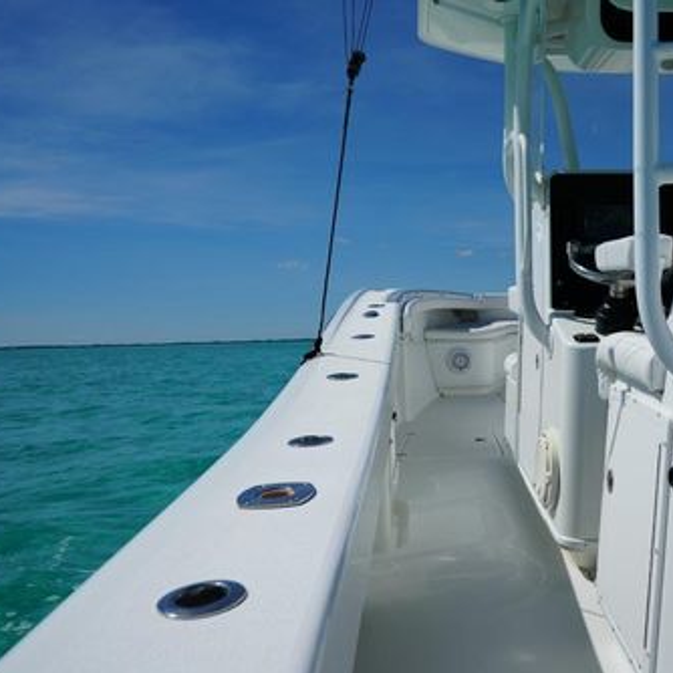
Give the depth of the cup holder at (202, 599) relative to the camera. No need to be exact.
The camera depth at the cup holder at (202, 599) is 98 cm.

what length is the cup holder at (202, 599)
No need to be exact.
The true length of the cup holder at (202, 599), not its pixel size, is 12 cm.

